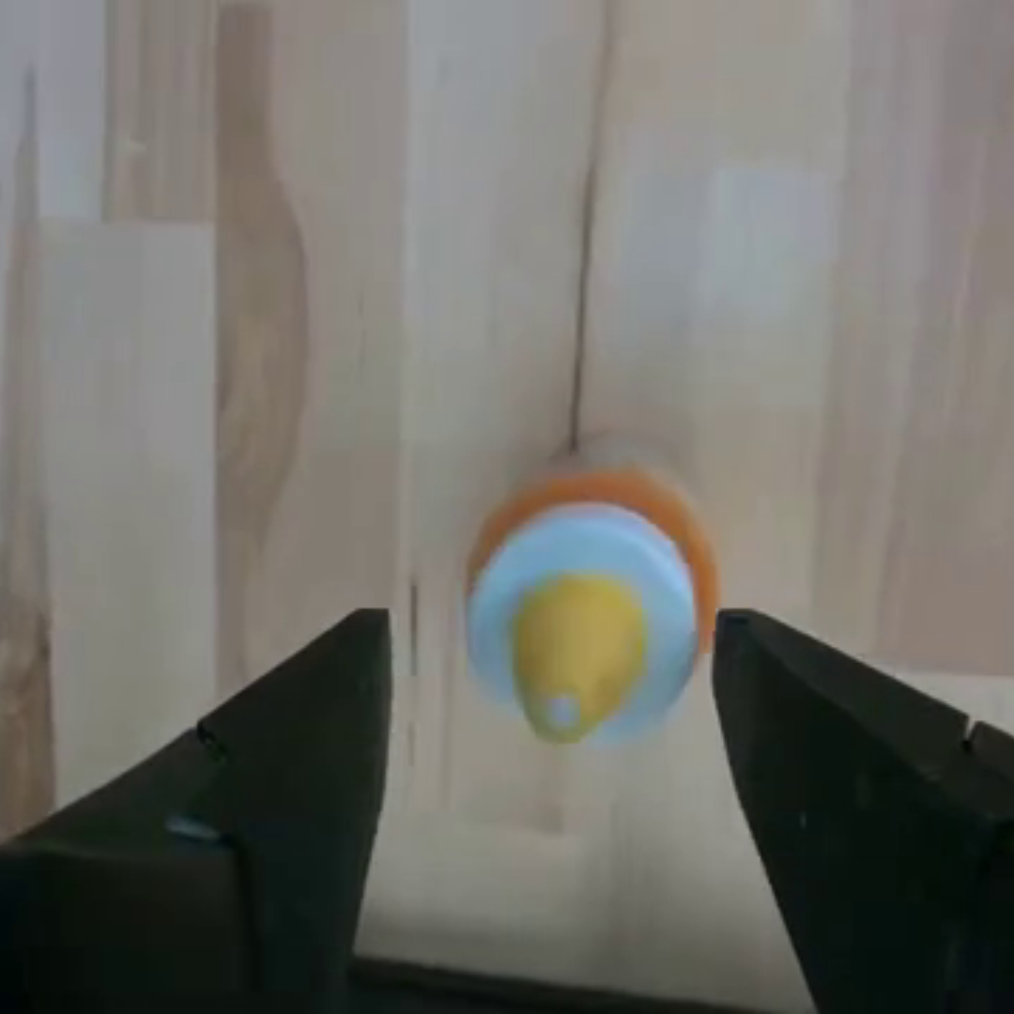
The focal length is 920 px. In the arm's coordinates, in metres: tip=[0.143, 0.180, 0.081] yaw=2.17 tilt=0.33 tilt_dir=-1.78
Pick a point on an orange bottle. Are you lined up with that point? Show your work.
Orange bottle: at (581, 626)
Spot straight below the gripper: (574, 658)
Gap right in the picture ≈ 0.002 m
Gap up in the picture ≈ 0.007 m
Picture right, in the arm's axes = (cos(yaw), sin(yaw)) = (cos(2.17), sin(2.17)) = (-0.564, 0.826)
Picture up, in the arm's axes = (-sin(yaw), cos(yaw)) = (-0.826, -0.564)
Move = gap right × picture right + gap up × picture up = 0.002 × (-0.564, 0.826) + 0.007 × (-0.826, -0.564) = (-0.007, -0.002) m
New position = tip + move = (0.143, 0.180) + (-0.007, -0.002) = (0.136, 0.178) m
Distance to move = √((-0.007)² + (-0.002)²) = 0.007 m
Lined up (within 0.02 m)? 0.007 < 0.02, so yes
